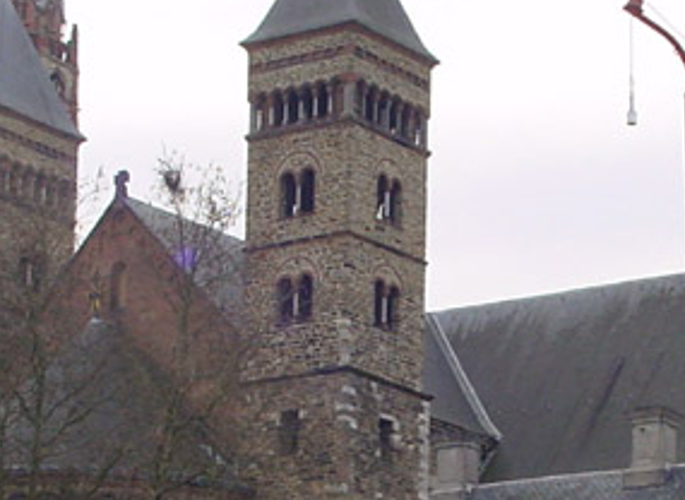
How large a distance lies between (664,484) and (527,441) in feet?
63.4

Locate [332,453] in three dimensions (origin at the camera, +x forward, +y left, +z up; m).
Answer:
(60.40, 0.23, -4.82)

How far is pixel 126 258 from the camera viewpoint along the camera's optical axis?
6725cm

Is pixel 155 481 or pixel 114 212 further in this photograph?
pixel 114 212

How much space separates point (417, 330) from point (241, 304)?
4.48m

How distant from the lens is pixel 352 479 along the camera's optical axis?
197 feet

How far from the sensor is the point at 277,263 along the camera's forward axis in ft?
208

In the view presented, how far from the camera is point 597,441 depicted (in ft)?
209

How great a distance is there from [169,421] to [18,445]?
3199mm

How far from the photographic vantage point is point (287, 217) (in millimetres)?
63704

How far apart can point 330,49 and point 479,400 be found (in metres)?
10.5

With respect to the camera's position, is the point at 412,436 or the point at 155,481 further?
the point at 412,436

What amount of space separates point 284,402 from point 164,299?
434 centimetres

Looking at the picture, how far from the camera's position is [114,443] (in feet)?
180

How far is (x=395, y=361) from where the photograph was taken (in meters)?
63.2

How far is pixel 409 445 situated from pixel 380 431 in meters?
1.11

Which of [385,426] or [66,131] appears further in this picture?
[66,131]

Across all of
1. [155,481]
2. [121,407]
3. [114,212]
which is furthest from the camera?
[114,212]

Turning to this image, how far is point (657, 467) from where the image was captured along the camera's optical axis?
46.5m

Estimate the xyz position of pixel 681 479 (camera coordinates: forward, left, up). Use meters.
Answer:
(46.10, -6.16, -4.17)

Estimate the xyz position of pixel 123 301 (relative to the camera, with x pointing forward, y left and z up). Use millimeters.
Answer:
(66763, 5705, -1353)

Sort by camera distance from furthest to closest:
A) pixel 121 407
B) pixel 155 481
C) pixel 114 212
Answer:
pixel 114 212 > pixel 121 407 > pixel 155 481

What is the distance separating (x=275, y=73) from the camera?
65.0m
